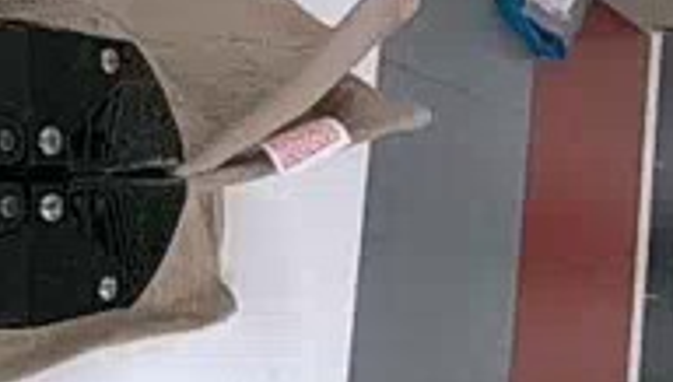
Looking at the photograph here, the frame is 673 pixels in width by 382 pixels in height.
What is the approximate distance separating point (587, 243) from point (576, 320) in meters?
0.25

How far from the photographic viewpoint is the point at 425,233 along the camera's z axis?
1811 mm

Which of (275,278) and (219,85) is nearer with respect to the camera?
(219,85)

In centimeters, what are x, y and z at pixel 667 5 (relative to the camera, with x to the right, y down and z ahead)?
(110.4, -62.0, 239.8)

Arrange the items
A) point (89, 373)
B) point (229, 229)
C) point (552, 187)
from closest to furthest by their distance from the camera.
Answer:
point (89, 373) → point (229, 229) → point (552, 187)

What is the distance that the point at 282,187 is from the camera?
44.1cm

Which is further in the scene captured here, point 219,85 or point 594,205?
point 594,205

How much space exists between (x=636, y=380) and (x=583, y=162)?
2.997 ft

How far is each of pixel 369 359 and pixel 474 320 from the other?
0.41 meters

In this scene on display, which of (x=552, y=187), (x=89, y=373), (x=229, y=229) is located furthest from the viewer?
(x=552, y=187)

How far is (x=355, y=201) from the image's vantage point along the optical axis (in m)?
0.48

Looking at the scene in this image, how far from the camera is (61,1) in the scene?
0.34 metres

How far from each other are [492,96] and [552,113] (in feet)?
1.08

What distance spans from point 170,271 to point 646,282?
272.3cm

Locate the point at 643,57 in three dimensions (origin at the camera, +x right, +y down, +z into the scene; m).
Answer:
(1.161, -0.504, 2.743)

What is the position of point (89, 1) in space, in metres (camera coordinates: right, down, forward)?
(-0.106, -0.083, 0.347)

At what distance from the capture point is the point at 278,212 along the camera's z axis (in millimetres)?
439

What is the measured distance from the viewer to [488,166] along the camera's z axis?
6.556 feet

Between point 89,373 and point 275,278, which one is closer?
point 89,373

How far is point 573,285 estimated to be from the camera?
2345 mm

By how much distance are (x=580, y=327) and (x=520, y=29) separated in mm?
992

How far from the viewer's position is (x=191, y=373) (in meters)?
0.40

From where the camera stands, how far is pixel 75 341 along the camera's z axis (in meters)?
0.36
